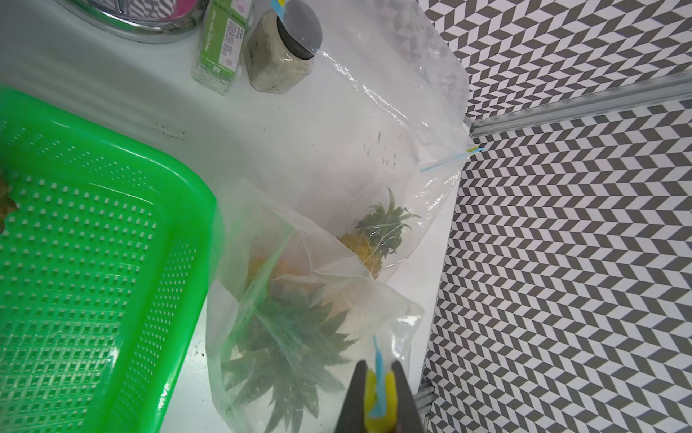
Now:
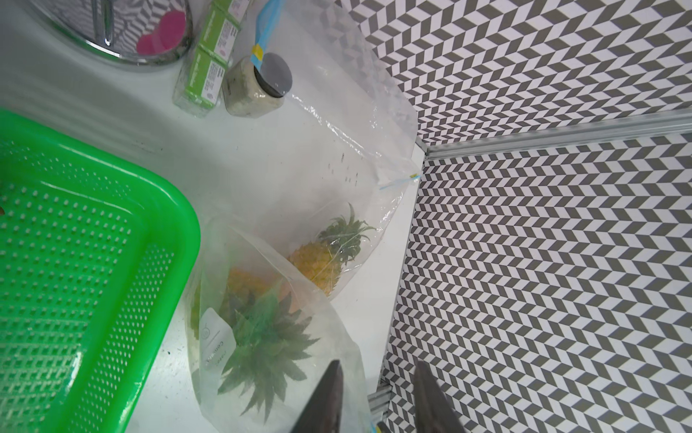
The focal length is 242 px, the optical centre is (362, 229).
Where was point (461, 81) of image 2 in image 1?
[522, 31]
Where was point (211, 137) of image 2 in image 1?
[235, 117]
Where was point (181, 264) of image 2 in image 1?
[204, 261]
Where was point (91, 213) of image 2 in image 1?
[114, 206]
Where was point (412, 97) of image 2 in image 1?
[458, 61]
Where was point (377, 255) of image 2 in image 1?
[418, 246]
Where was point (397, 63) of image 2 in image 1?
[442, 17]
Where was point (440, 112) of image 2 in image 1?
[491, 75]
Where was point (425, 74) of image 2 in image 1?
[476, 27]
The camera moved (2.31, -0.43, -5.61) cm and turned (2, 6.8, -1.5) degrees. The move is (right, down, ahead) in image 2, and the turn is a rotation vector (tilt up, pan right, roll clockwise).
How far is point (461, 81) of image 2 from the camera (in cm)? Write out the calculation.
In image 1: (522, 31)
Lens distortion: small, but non-square pixels can throw off triangulation
Estimated depth ≈ 50.3 cm
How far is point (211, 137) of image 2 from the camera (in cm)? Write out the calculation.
In image 1: (235, 117)
Lens distortion: small, but non-square pixels can throw off triangulation
Estimated depth ≈ 35.4 cm
